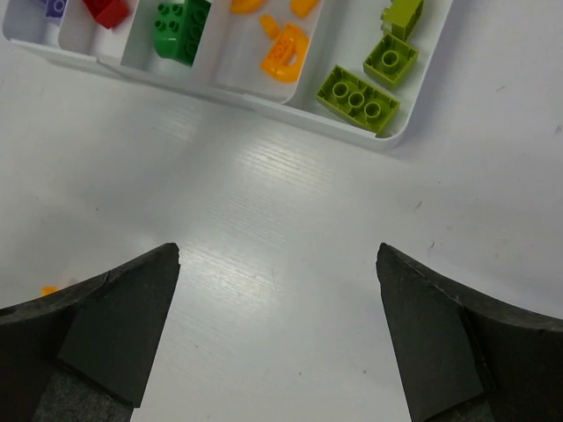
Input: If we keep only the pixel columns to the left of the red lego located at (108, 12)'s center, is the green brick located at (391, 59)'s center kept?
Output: no
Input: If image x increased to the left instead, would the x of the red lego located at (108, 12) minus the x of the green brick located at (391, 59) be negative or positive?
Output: positive
